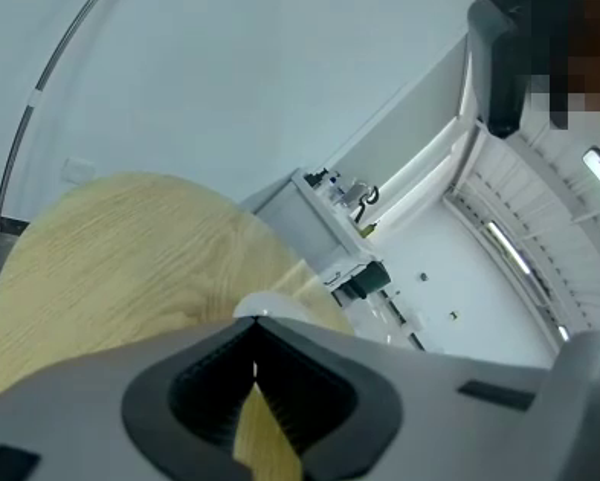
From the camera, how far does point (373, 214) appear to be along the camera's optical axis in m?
2.596

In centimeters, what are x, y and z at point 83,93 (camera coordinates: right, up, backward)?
(-51.3, 34.5, -33.2)

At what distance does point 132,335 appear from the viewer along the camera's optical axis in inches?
6.56

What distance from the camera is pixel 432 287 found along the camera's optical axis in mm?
4788

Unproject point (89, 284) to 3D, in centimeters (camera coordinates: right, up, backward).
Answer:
(-18.5, -4.7, -15.6)

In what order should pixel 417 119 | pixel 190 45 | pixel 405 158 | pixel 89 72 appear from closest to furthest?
pixel 89 72
pixel 190 45
pixel 417 119
pixel 405 158

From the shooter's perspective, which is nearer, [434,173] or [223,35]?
[223,35]

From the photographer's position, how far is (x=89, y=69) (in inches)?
11.83

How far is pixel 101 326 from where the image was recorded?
148 mm

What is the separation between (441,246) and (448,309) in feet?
4.321

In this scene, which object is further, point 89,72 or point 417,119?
point 417,119

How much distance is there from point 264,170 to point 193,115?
423 mm

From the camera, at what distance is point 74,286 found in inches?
5.60

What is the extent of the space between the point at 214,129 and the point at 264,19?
369 millimetres

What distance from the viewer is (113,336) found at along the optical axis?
152 mm

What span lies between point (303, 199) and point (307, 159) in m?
0.201

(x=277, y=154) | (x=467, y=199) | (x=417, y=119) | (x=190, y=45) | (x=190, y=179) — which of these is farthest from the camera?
(x=467, y=199)

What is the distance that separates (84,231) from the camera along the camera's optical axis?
0.580 ft

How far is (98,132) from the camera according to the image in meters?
0.432

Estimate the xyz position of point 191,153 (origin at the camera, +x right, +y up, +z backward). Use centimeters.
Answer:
(-36.1, 29.1, -68.0)

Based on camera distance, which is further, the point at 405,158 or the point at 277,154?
the point at 405,158

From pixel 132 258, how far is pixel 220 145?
24.77 inches

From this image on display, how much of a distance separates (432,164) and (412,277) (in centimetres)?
307.3
